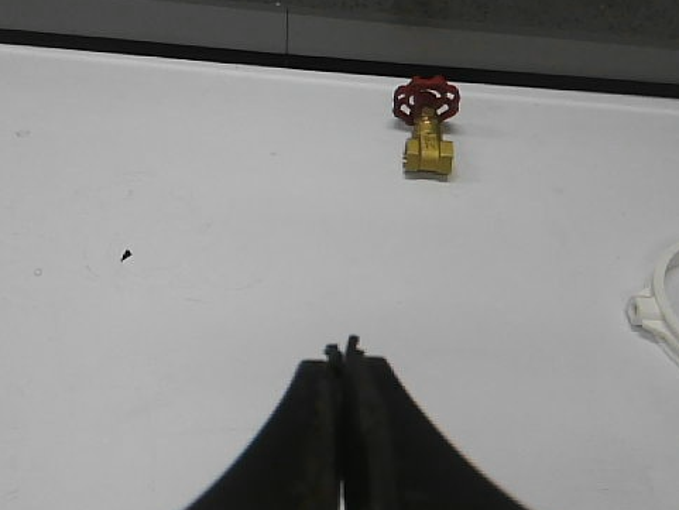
farthest of the spot at pixel (452, 190) and the spot at pixel (150, 448)	spot at pixel (452, 190)
the spot at pixel (181, 173) range from camera (mm)	494
the spot at pixel (349, 307) distance to camera (mm)	423
the spot at pixel (174, 115) z distance from camera (mm)	538
farther from lens, the spot at pixel (458, 353) or the spot at pixel (37, 67)	spot at pixel (37, 67)
direct distance the spot at pixel (150, 448)–the spot at pixel (181, 173) (mm)	212
spatial distance the spot at pixel (349, 307) to the spot at pixel (458, 353) (mm)	71
